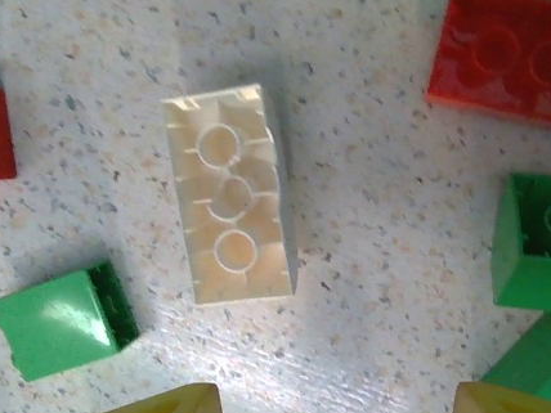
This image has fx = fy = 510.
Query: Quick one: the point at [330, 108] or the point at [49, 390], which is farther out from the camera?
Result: The point at [49, 390]
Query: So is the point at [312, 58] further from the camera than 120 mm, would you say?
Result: Yes
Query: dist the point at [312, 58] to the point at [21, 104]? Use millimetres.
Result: 105 mm
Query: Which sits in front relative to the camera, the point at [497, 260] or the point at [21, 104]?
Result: The point at [497, 260]
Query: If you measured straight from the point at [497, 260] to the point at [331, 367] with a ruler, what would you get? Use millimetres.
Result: 69 mm
